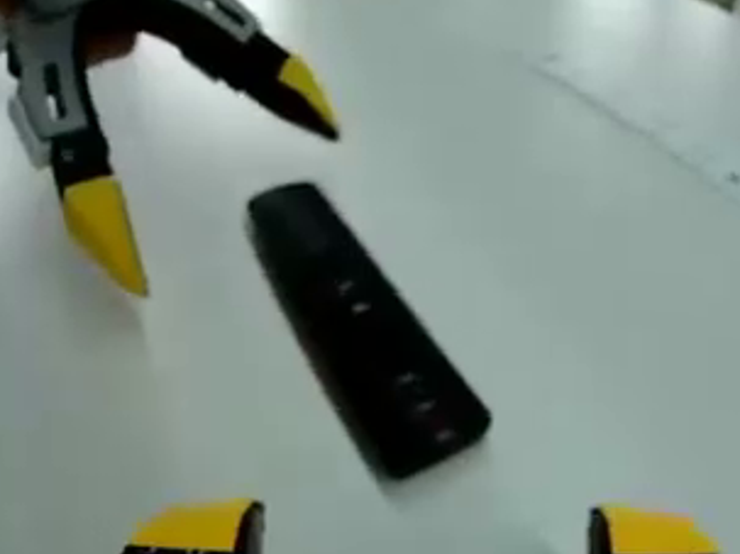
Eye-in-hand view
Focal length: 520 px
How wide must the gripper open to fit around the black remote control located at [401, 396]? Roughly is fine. Something like 4 cm.
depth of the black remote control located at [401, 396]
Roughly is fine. It's roughly 17 cm from the lens.
